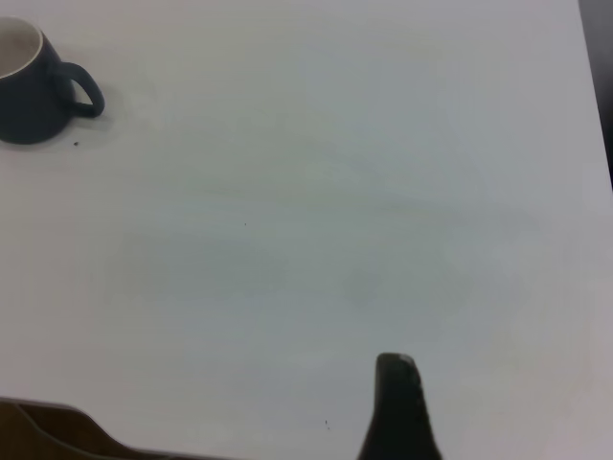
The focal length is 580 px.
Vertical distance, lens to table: 457 mm
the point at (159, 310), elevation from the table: 0 mm
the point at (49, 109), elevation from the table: 38 mm
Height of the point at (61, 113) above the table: 24 mm
